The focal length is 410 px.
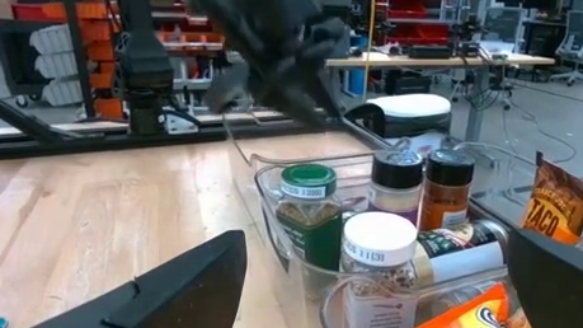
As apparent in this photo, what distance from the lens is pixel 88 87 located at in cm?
266.2

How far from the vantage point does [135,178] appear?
605mm

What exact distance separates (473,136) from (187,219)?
313.2 cm

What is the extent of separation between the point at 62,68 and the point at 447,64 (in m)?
2.357

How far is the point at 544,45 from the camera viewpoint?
503.0 centimetres

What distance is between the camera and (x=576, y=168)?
276.7 cm

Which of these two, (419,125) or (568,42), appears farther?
(568,42)

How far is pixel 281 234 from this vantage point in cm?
27.6

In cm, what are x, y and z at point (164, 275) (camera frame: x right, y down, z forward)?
(-2.4, 2.1, 8.0)

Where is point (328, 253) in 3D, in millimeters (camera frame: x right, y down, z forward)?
(30, 71, 325)

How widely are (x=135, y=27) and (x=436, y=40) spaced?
132.27 inches

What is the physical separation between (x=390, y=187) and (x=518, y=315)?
150mm

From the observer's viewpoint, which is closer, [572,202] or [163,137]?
[572,202]

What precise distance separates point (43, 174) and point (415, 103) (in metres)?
1.807

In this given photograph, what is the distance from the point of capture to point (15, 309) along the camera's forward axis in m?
0.356

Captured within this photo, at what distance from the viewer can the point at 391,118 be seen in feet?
6.410

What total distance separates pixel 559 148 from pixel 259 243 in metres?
3.521

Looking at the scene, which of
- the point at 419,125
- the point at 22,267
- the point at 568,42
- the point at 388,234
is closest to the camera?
the point at 388,234

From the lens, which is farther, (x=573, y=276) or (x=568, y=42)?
(x=568, y=42)

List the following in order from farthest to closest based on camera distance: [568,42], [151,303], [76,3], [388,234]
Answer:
[568,42]
[76,3]
[388,234]
[151,303]

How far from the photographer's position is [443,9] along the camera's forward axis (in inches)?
175.07

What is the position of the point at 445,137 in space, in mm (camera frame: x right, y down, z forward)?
(815, -138, 2104)

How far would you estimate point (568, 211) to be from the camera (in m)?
0.286
